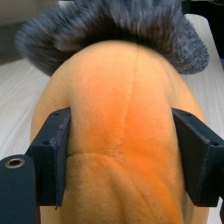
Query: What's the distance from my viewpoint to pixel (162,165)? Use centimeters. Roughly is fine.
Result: 8 centimeters
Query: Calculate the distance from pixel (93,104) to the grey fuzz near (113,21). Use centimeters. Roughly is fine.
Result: 6 centimeters
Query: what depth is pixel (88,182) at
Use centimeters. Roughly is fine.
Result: 8 centimeters
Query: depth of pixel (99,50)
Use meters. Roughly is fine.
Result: 0.10 meters
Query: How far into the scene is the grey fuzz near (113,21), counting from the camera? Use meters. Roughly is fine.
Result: 0.12 meters
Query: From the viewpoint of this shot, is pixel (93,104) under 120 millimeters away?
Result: yes
